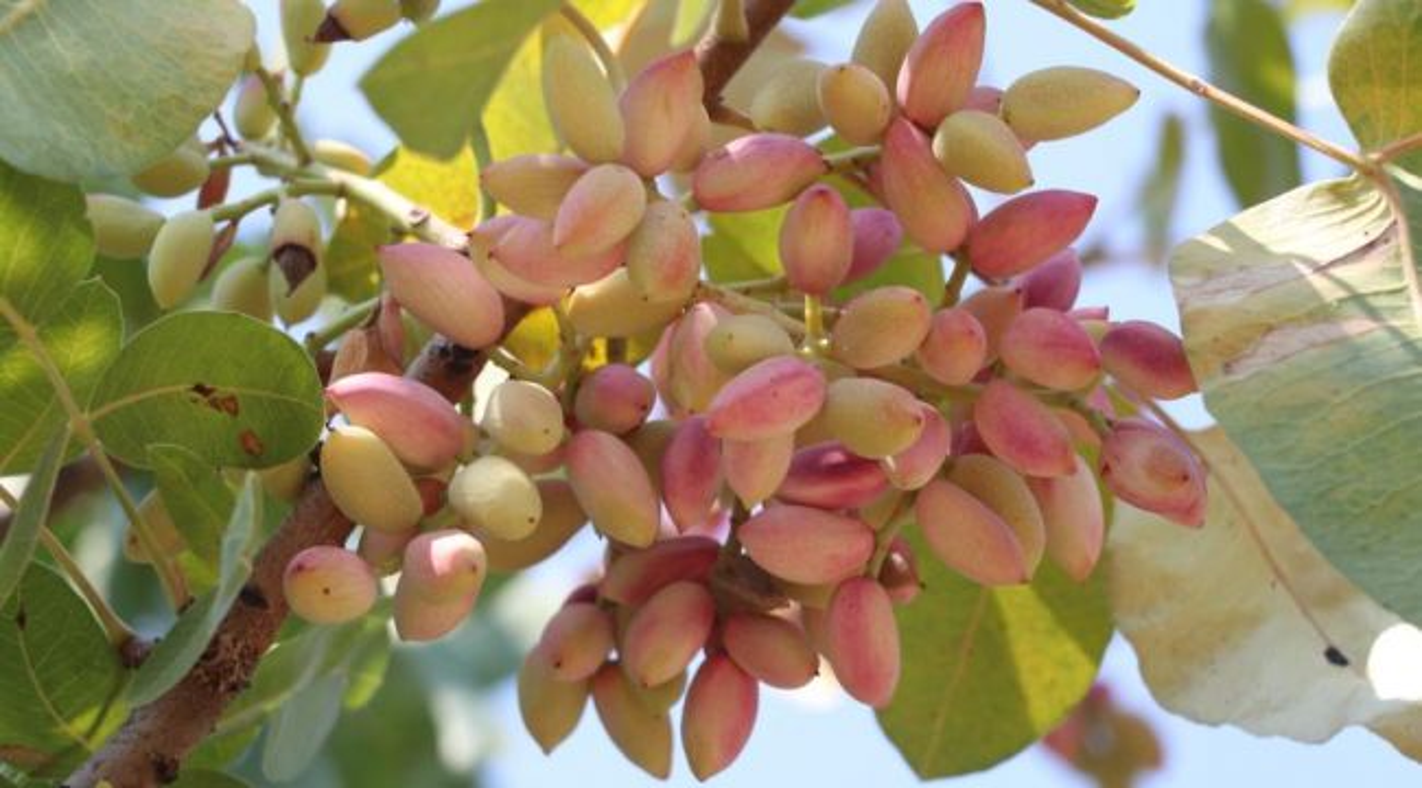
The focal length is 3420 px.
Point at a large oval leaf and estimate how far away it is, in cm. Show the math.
Pixel: (989, 666)
Opposite edges: (893, 740), (1099, 581)
Size in the image = sqrt((1099 - 893)^2 + (740 - 581)^2) = 260 px
True size ≈ 4.7 cm
Depth = focal length * true size / size in the image = 3420 * 4.7 / 260 = 61.8 cm
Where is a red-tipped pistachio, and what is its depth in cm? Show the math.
Pixel: (401, 416)
Opposite edges: (335, 381), (462, 447)
Size in the image = sqrt((462 - 335)^2 + (447 - 381)^2) = 143 px
True size ≈ 2.1 cm
Depth = focal length * true size / size in the image = 3420 * 2.1 / 143 = 50.2 cm
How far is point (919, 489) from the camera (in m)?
0.508
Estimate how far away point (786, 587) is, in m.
0.521
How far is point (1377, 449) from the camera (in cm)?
47.9
